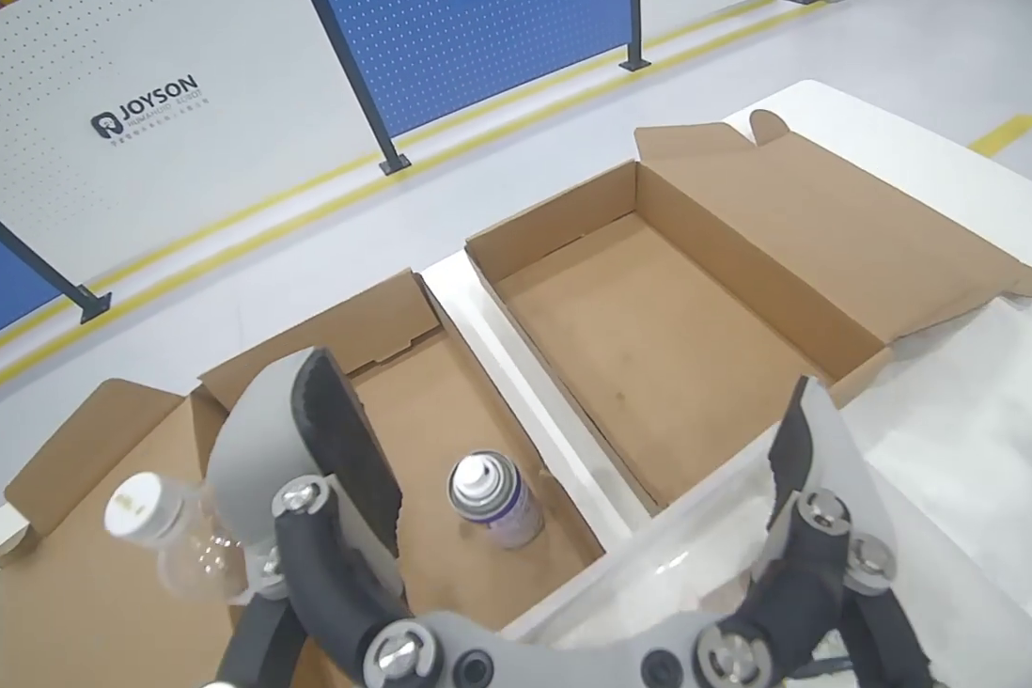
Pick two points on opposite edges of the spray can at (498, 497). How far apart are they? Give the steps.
Real span ≈ 4.0 cm
Opposite edges: (472, 523), (522, 474)
Span in pixels = sqrt((522 - 472)^2 + (523 - 474)^2) = 70 px
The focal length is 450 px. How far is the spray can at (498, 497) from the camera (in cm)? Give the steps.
Distance from the camera = focal length * real span / span in pixels = 450 * 4.0 / 70 = 25.7 cm
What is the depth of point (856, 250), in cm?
41.3
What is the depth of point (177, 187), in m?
1.84
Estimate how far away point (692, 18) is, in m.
2.54
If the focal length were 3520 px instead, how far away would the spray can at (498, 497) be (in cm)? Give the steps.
Distance from the camera = focal length * real span / span in pixels = 3520 * 4.0 / 70 = 201.1 cm
